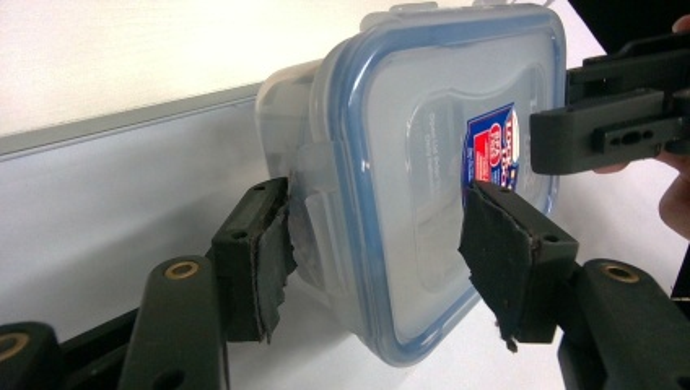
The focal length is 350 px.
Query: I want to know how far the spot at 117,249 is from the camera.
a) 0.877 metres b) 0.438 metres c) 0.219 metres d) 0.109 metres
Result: d) 0.109 metres
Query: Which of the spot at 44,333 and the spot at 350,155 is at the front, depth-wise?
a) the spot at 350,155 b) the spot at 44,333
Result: b) the spot at 44,333
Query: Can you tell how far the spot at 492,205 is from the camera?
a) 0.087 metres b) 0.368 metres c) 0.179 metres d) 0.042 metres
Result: a) 0.087 metres
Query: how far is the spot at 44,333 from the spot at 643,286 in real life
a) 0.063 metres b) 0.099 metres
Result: b) 0.099 metres
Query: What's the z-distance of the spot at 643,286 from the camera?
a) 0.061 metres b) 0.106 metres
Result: a) 0.061 metres
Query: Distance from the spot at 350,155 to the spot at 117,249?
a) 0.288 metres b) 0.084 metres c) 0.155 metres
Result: b) 0.084 metres
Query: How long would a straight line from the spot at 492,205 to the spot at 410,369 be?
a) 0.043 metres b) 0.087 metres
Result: b) 0.087 metres
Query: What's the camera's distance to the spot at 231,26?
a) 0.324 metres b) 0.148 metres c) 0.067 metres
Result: b) 0.148 metres
